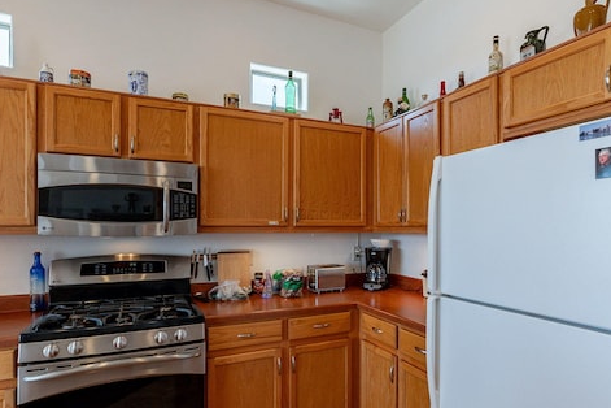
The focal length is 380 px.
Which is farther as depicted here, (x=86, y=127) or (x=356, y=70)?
(x=356, y=70)

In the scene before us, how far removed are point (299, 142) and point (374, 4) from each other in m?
1.26

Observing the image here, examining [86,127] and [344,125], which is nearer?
[86,127]

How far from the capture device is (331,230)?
281 cm

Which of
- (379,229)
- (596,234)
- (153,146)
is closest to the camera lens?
(596,234)

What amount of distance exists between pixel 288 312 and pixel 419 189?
114 centimetres

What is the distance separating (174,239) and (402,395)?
174 cm

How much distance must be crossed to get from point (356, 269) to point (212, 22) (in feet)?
7.15

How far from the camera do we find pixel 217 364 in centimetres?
207

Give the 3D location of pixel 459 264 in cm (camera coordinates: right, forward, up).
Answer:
(59, 141, -23)

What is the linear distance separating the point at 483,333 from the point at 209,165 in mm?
1836

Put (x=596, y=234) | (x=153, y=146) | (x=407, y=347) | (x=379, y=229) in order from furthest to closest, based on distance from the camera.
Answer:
(x=379, y=229) > (x=153, y=146) > (x=407, y=347) > (x=596, y=234)

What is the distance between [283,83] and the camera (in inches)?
122

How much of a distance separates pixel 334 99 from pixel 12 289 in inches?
101

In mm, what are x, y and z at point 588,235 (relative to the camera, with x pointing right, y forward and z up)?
(776, 1010, -88)

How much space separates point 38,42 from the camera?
2.39 metres

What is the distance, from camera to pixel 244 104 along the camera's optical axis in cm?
290

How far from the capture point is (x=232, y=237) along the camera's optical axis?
2.78 meters

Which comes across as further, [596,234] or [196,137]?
[196,137]

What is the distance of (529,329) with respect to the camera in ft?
3.72

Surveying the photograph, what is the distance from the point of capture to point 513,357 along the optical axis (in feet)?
3.88

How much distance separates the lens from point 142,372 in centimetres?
185

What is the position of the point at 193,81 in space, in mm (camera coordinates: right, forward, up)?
(-778, 2755, 851)
